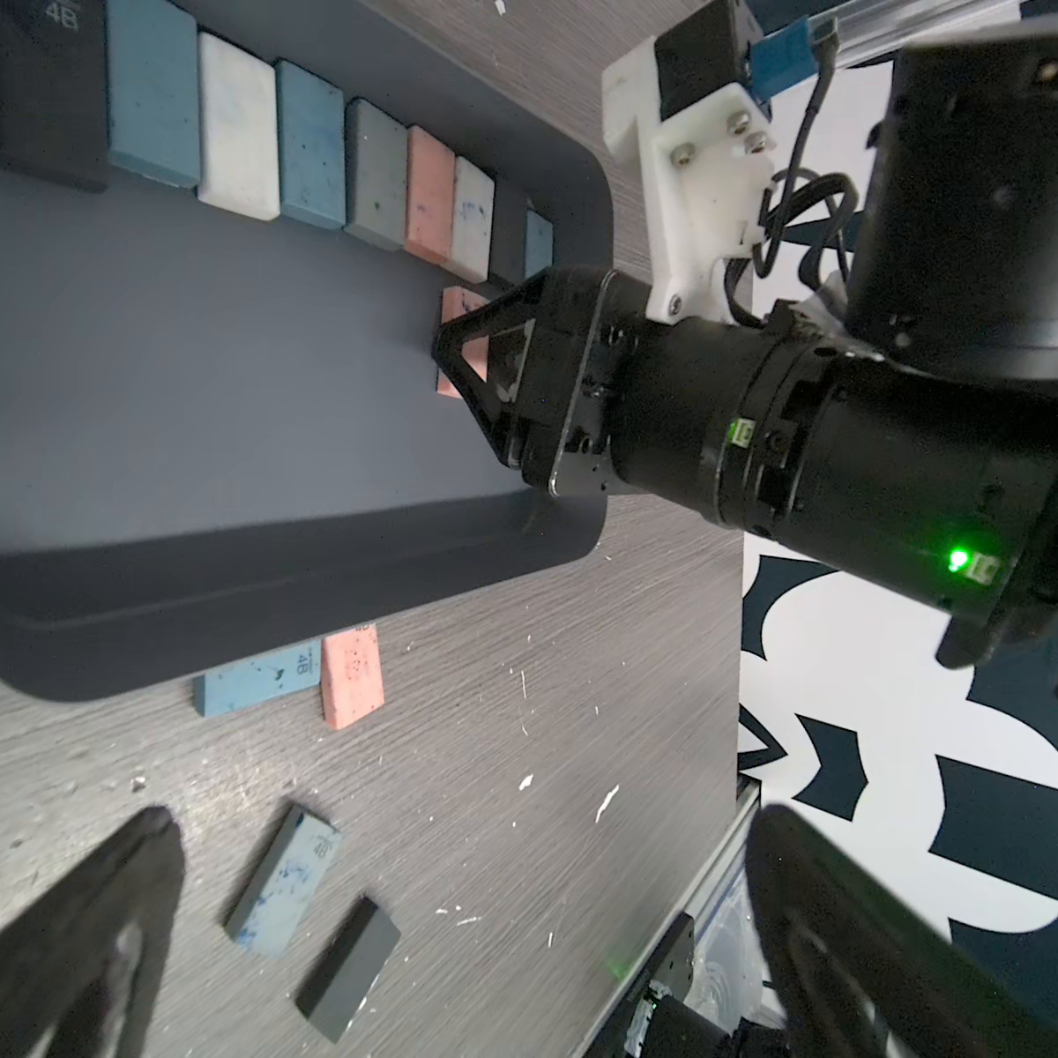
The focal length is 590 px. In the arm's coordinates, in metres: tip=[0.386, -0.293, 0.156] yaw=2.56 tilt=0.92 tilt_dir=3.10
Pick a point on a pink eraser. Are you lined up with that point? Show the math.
Pink eraser: at (428, 156)
Spot straight below the gripper: (131, 669)
Error right in the image ≈ 0.112 m
Error up in the image ≈ 0.181 m
Image right, in the arm's axes = (cos(yaw), sin(yaw)) = (cos(2.56), sin(2.56)) = (-0.836, 0.549)
Image up, in the arm's axes = (-sin(yaw), cos(yaw)) = (-0.549, -0.836)
Move = error right × image right + error up × image up = 0.112 × (-0.836, 0.549) + 0.181 × (-0.549, -0.836) = (-0.193, -0.090) m
Goal = tip + move = (0.386, -0.293) + (-0.193, -0.090) = (0.193, -0.383) m
Distance to move = √((-0.193)² + (-0.090)²) = 0.213 m
Lined up (within 0.02 m)? 0.213 ≥ 0.02, so no
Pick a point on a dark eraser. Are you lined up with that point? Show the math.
Dark eraser: at (52, 46)
Spot straight below the gripper: (131, 669)
Error right in the image ≈ -0.021 m
Error up in the image ≈ 0.160 m
Image right, in the arm's axes = (cos(yaw), sin(yaw)) = (cos(2.56), sin(2.56)) = (-0.836, 0.549)
Image up, in the arm's axes = (-sin(yaw), cos(yaw)) = (-0.549, -0.836)
Move = error right × image right + error up × image up = -0.021 × (-0.836, 0.549) + 0.160 × (-0.549, -0.836) = (-0.070, -0.145) m
Goal = tip + move = (0.386, -0.293) + (-0.070, -0.145) = (0.316, -0.438) m
Distance to move = √((-0.070)² + (-0.145)²) = 0.161 m
Lined up (within 0.02 m)? 0.161 ≥ 0.02, so no
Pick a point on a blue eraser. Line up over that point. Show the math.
Blue eraser: at (175, 134)
Spot straight below the gripper: (131, 669)
Error right in the image ≈ 0.009 m
Error up in the image ≈ 0.150 m
Image right, in the arm's axes = (cos(yaw), sin(yaw)) = (cos(2.56), sin(2.56)) = (-0.836, 0.549)
Image up, in the arm's axes = (-sin(yaw), cos(yaw)) = (-0.549, -0.836)
Move = error right × image right + error up × image up = 0.009 × (-0.836, 0.549) + 0.150 × (-0.549, -0.836) = (-0.090, -0.120) m
Goal = tip + move = (0.386, -0.293) + (-0.090, -0.120) = (0.296, -0.413) m
Distance to move = √((-0.090)² + (-0.120)²) = 0.150 m
Lined up to begin with (within 0.02 m)? 0.150 ≥ 0.02, so no
